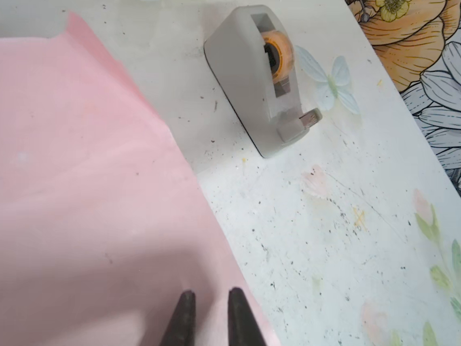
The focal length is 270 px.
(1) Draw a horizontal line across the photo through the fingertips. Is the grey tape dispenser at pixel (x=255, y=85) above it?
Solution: Yes.
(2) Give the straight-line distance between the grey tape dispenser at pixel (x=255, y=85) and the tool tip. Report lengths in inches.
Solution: Looks like 6.7 in.
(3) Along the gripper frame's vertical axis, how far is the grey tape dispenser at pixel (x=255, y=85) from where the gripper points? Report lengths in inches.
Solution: You'd move 1.3 in up.
